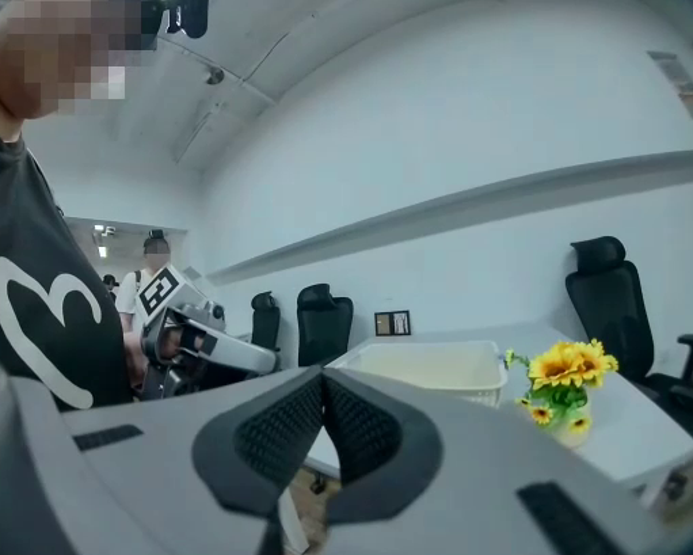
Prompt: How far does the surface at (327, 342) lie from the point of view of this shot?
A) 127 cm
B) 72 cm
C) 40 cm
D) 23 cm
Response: A

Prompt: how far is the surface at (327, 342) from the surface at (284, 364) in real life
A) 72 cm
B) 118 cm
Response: A

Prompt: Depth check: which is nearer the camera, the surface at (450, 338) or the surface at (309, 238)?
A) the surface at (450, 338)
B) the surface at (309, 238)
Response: A

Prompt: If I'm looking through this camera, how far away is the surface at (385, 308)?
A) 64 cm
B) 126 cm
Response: B

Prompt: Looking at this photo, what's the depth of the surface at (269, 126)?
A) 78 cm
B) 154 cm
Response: B

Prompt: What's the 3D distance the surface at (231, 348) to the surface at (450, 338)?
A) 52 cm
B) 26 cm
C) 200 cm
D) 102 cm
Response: D

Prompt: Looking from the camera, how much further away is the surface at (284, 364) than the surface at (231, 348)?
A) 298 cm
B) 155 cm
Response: B

